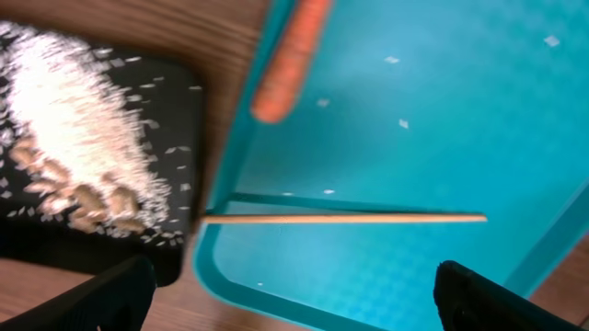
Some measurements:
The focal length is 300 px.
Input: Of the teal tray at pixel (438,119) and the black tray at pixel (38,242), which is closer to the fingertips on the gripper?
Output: the teal tray
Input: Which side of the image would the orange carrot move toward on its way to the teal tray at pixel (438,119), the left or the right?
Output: right
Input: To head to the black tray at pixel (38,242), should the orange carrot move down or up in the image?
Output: down
